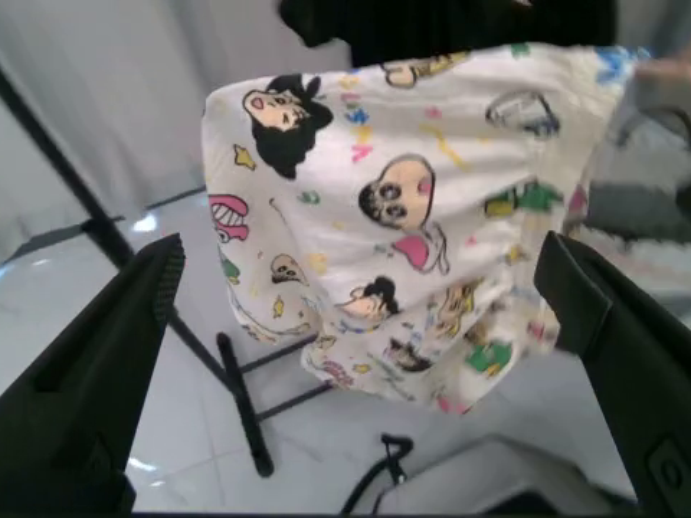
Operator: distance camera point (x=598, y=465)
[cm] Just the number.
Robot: 107.5
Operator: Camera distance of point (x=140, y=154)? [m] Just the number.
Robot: 1.497
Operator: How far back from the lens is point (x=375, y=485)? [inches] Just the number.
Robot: 43.1
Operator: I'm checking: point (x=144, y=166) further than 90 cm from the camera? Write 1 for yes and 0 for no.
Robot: 1
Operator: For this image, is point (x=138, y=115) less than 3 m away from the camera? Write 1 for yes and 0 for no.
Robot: 1
